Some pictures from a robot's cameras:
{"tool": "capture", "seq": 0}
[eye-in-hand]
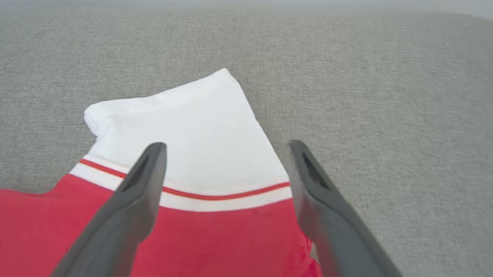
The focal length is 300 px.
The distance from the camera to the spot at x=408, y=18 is 32.5 cm.
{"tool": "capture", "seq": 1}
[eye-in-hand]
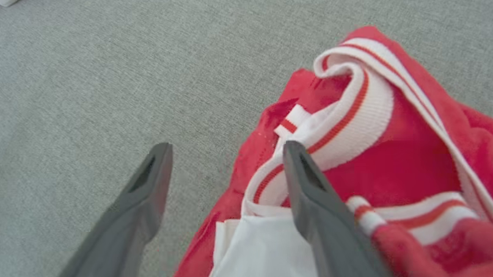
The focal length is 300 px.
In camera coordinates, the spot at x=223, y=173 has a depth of 16.8 cm.
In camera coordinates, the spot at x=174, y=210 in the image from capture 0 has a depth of 20.4 cm.
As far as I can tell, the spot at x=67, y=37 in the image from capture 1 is 23.8 cm from the camera.
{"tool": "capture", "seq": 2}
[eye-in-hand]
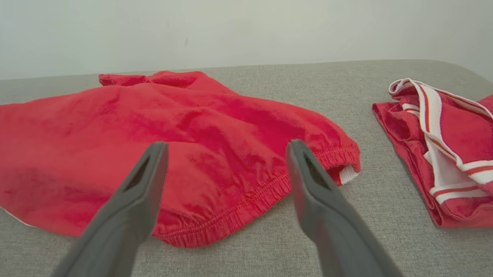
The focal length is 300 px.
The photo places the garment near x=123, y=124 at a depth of 25.0 cm.
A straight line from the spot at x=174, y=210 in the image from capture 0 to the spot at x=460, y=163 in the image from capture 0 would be 22.5 cm long.
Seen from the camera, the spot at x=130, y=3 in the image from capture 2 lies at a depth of 58.0 cm.
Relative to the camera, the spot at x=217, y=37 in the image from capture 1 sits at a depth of 20.2 cm.
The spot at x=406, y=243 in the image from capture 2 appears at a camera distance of 20.4 cm.
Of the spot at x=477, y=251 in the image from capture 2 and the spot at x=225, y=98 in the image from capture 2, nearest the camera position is the spot at x=477, y=251 in the image from capture 2.
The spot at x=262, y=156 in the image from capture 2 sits 22.7 cm from the camera.
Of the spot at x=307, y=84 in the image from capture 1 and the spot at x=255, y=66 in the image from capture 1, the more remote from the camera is the spot at x=255, y=66 in the image from capture 1.
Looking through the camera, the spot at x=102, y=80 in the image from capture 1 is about 21.1 cm away.
